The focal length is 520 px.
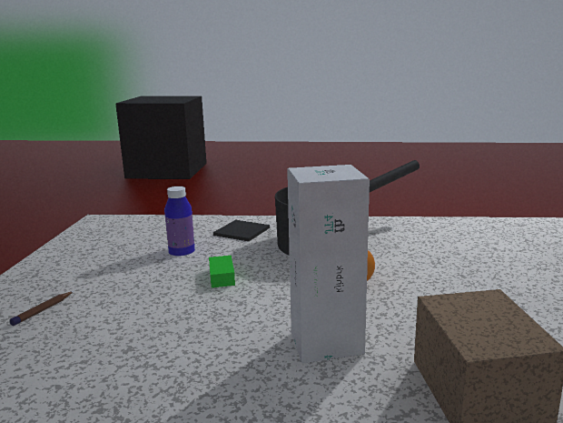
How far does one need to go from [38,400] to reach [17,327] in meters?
0.180

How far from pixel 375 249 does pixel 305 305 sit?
1.234 feet

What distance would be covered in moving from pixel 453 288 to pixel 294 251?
31.3 centimetres

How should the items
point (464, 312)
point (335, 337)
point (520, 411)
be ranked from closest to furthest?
point (520, 411), point (464, 312), point (335, 337)

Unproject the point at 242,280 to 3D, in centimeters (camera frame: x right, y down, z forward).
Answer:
(-6.0, 11.0, 83.8)

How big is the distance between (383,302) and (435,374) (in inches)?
8.46

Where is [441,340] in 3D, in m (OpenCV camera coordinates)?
(0.163, 0.131, 0.516)

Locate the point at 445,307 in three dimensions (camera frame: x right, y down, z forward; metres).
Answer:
(0.179, 0.105, 0.556)

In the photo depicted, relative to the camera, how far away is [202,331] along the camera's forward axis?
0.698 metres

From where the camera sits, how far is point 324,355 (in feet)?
2.030

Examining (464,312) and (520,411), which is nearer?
(520,411)

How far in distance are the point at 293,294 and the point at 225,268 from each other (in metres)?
0.218

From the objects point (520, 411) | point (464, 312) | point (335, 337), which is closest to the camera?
point (520, 411)

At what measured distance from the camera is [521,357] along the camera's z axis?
46.3 cm

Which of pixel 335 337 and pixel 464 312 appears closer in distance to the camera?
pixel 464 312

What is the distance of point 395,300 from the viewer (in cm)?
75.4

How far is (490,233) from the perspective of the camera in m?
0.999

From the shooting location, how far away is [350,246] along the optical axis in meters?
0.581

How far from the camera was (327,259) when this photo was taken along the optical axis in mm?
581

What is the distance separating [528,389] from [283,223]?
0.519 meters

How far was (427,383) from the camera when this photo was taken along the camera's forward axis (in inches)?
22.31

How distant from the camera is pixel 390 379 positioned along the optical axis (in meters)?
0.580
